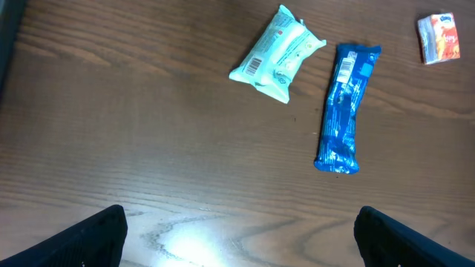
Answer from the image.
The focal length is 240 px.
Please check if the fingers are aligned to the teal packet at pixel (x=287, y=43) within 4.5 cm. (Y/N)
N

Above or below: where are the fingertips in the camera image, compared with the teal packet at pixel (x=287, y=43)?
below

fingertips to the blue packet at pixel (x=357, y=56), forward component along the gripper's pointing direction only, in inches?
11.2 in

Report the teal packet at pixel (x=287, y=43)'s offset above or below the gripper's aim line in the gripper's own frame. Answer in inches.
up 1.6 in

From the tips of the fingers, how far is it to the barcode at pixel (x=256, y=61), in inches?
9.9 in

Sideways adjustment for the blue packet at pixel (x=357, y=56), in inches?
right 6.6 in

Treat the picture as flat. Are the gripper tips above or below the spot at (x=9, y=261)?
above

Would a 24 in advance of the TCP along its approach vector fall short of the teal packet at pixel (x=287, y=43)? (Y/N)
N

